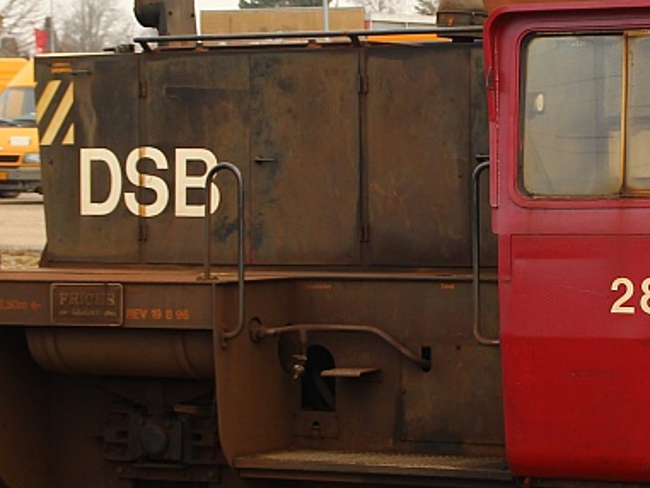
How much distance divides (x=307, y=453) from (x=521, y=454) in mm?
1435

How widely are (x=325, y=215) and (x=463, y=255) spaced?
31.6 inches

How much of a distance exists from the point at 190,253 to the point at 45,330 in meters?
0.86

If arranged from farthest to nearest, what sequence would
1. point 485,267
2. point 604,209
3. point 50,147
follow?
point 50,147 → point 485,267 → point 604,209

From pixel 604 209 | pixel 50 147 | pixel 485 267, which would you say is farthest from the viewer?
pixel 50 147

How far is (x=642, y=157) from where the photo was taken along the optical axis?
698 cm

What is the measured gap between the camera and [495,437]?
26.6 feet

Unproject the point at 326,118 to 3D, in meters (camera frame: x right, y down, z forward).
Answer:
(0.01, -0.63, 8.88)

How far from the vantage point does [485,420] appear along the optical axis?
8.13 meters

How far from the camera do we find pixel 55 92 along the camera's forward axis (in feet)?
31.8

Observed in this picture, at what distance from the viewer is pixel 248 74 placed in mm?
9086

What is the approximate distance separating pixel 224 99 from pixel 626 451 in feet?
10.3

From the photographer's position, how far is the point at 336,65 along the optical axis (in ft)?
29.0

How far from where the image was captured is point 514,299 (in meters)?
7.29

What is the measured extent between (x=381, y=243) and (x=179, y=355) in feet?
3.67

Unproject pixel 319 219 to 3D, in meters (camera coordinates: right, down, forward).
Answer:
(-0.02, -0.12, 8.91)

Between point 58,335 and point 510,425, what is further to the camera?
point 58,335

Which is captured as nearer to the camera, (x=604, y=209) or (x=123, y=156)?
(x=604, y=209)

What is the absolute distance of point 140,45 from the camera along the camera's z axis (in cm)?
942

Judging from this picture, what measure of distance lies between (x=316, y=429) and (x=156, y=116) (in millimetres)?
1934

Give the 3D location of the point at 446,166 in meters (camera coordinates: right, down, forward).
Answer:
(0.59, -0.38, 8.54)

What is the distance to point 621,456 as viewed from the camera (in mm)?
7116
